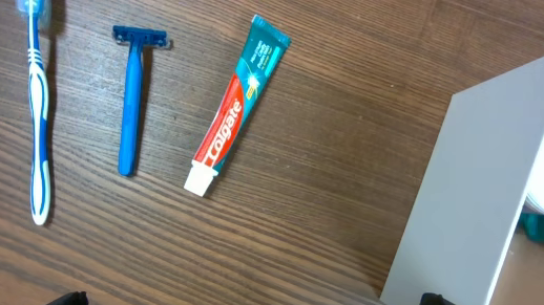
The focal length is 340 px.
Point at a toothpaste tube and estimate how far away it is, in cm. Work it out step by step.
Pixel: (267, 45)
Endpoints: (201, 195), (272, 27)
Size in pixels = √((272 - 201)² + (195 - 27)²) = 182 px
Real size ≈ 14.1 cm
Distance = focal length × real size / size in pixels = 340 × 14.1 / 182 = 26.3 cm
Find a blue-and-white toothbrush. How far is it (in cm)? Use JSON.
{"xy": [38, 88], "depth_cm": 25.0}
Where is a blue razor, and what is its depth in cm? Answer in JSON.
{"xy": [143, 38], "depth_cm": 25.6}
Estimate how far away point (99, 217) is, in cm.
26.5
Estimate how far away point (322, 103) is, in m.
0.28
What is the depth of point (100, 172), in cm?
26.5
